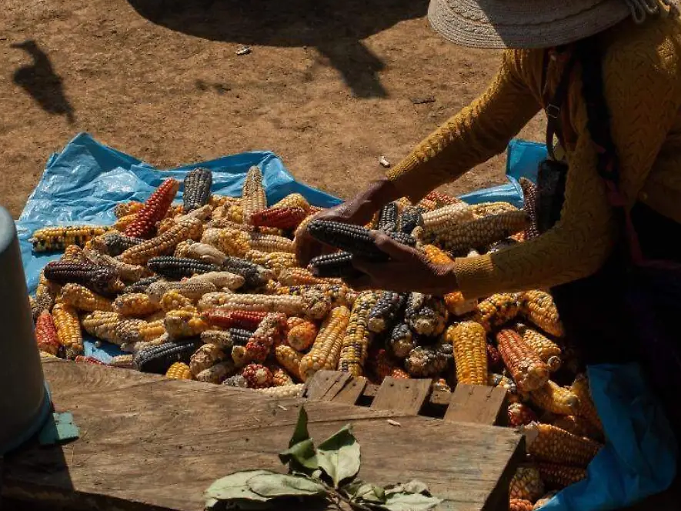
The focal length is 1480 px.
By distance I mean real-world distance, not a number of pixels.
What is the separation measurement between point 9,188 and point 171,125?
0.78 meters

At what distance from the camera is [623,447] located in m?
4.33

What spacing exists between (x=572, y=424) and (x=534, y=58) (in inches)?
44.9

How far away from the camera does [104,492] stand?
136 inches

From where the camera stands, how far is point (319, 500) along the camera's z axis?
11.2ft

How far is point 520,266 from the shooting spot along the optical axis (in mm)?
4043

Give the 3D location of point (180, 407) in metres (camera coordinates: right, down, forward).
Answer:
(-0.40, 0.38, 3.77)

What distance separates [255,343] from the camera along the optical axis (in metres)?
4.77

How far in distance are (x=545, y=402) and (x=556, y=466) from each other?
21cm

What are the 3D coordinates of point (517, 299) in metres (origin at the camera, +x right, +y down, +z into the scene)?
(0.58, 0.15, 4.85)

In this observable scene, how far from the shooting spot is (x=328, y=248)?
475 cm

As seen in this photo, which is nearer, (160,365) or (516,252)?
(516,252)

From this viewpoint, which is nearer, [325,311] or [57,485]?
[57,485]

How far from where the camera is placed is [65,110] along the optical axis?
6694 millimetres

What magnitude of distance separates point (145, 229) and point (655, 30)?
2.39 m

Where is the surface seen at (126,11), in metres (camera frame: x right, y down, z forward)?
(-1.08, -1.24, 7.55)

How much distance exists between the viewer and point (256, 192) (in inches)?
224

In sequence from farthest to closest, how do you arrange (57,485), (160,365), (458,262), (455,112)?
(455,112) → (160,365) → (458,262) → (57,485)

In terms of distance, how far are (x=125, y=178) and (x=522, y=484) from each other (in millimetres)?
2412

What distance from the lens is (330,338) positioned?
15.7 feet

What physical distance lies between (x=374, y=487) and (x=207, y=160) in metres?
3.05

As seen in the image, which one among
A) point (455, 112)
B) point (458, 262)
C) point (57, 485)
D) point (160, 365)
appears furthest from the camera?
point (455, 112)

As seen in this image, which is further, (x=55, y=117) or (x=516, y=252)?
(x=55, y=117)
